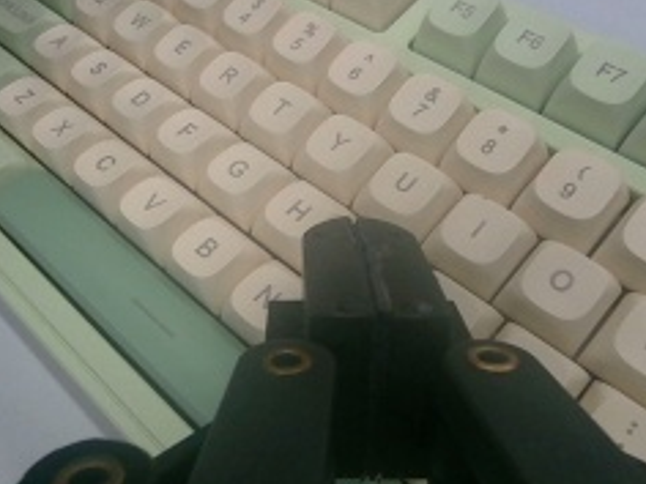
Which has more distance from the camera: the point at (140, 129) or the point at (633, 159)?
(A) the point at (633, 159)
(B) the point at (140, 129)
B

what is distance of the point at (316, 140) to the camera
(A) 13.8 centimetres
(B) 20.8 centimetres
A

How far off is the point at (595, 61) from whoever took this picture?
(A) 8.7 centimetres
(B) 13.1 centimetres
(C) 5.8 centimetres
B

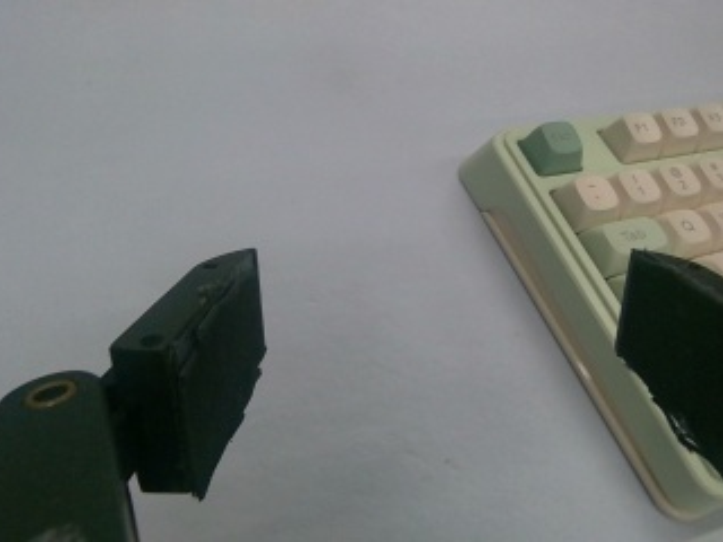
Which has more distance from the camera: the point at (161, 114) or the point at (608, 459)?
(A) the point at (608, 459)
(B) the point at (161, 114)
B

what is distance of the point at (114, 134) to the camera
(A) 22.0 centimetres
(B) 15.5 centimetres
A

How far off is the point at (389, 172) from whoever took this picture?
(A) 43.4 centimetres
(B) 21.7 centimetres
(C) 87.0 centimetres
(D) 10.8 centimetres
B

